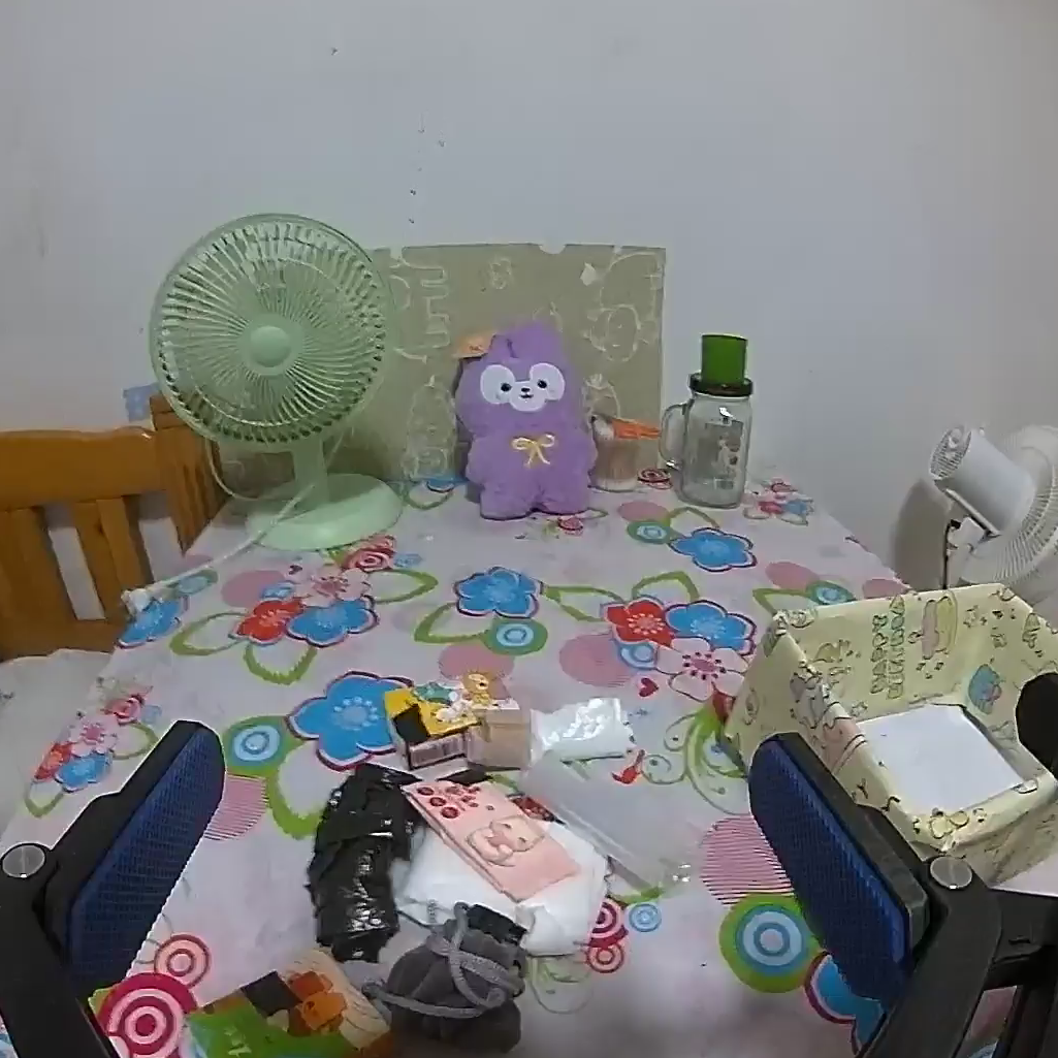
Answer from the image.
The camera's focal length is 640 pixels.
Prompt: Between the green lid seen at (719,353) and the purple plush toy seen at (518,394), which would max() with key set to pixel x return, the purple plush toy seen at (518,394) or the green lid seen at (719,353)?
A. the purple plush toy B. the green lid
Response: B.

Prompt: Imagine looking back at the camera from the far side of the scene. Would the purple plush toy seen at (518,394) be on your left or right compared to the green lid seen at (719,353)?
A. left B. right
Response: B.

